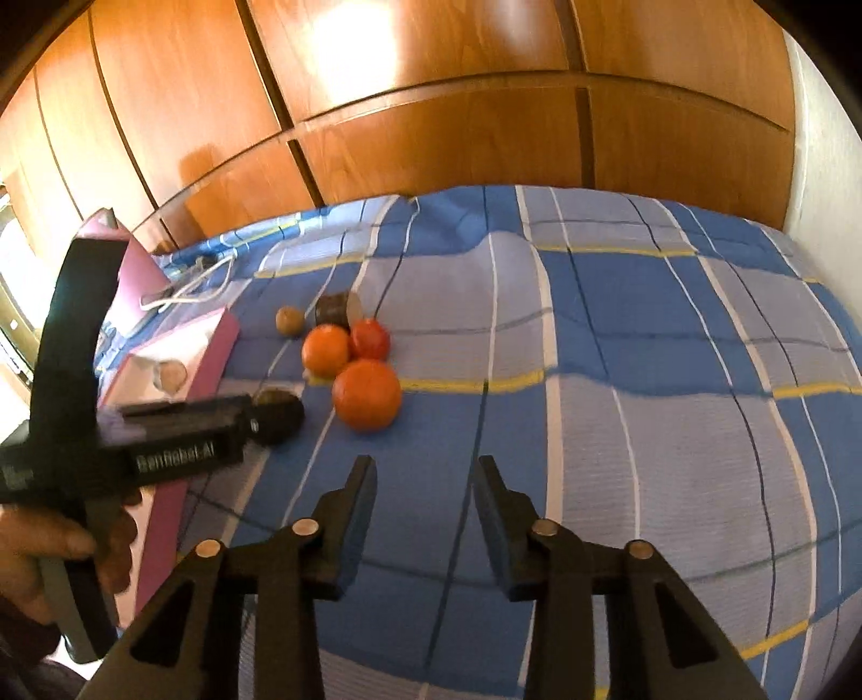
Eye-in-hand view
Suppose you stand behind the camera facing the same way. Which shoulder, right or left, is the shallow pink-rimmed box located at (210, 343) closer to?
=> Left
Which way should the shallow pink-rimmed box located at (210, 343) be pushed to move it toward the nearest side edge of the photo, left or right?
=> Left
